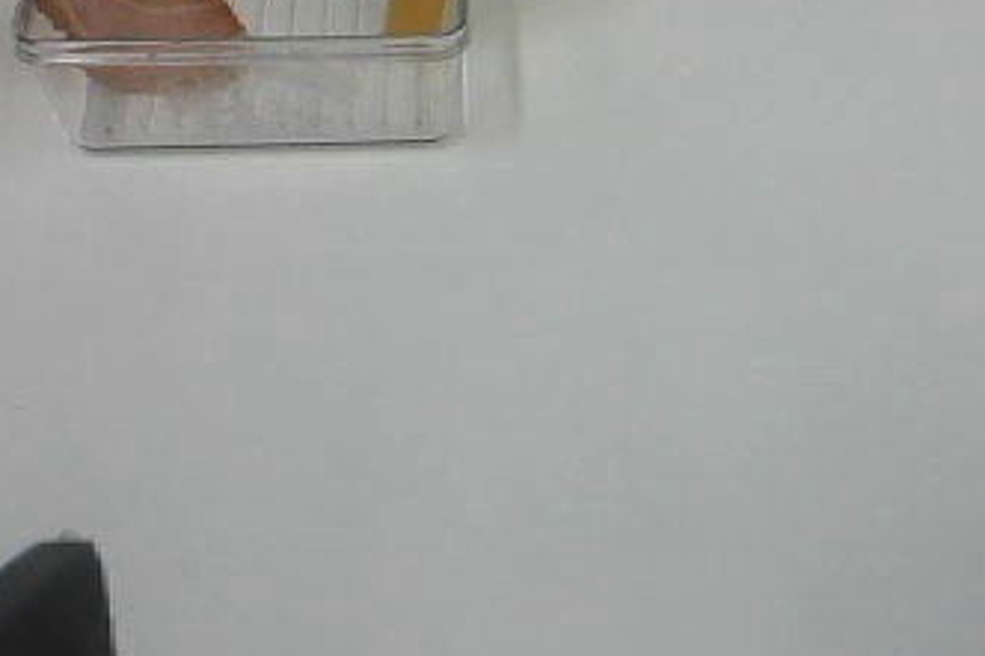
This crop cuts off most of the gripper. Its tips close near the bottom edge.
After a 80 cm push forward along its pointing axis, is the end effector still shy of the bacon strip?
no
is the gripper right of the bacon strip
yes
